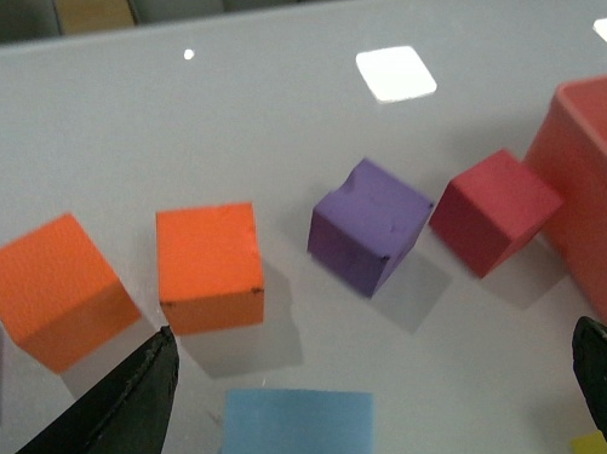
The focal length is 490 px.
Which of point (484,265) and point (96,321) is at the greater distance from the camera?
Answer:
point (484,265)
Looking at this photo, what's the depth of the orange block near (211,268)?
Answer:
281 mm
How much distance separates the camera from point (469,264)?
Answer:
361 mm
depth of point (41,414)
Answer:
292 mm
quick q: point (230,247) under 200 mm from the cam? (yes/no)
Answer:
no
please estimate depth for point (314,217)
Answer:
318 mm
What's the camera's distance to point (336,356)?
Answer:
325 mm
